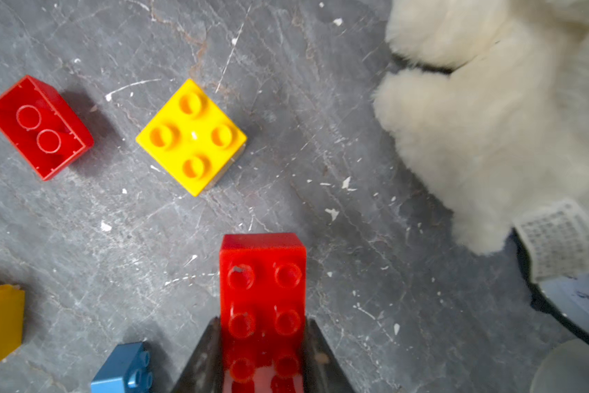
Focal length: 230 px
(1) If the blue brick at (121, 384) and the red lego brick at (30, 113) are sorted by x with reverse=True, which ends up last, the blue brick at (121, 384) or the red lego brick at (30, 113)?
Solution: the red lego brick
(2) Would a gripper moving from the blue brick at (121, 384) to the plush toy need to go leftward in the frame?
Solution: no
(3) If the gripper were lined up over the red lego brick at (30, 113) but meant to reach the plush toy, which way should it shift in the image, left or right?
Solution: right
